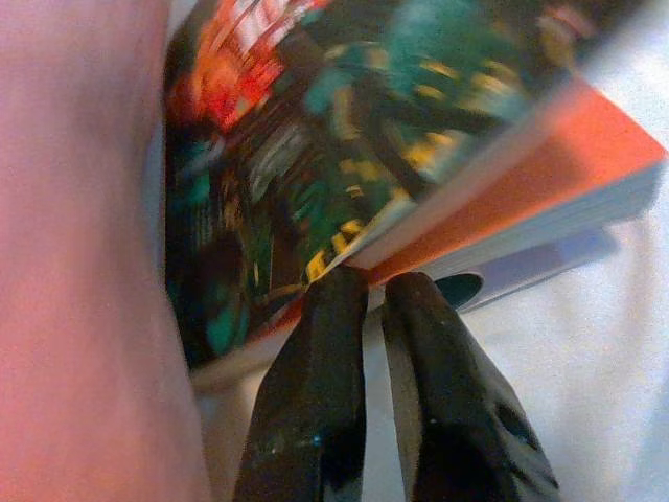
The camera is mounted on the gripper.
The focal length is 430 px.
point (636, 369) observed depth	10.7 cm
point (230, 31) → point (339, 300) length	14.0 cm
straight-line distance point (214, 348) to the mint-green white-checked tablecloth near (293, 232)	not in this picture
book position in the image	(419, 127)
